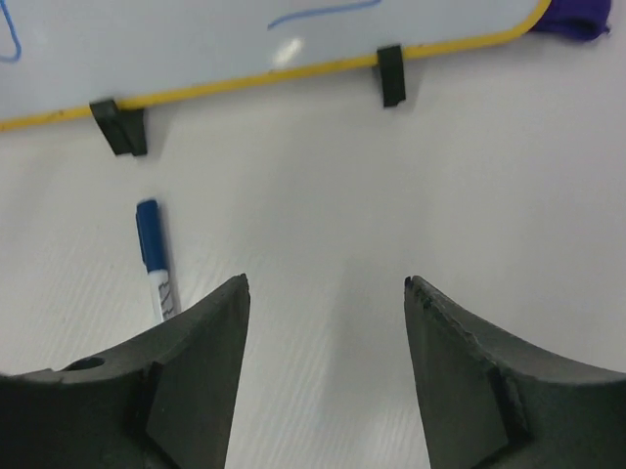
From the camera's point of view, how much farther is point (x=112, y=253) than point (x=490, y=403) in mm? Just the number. 180
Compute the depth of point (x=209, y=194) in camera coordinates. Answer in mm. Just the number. 250
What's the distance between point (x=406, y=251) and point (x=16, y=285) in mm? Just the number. 223
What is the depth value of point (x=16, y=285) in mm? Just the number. 247
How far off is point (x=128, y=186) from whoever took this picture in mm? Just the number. 255
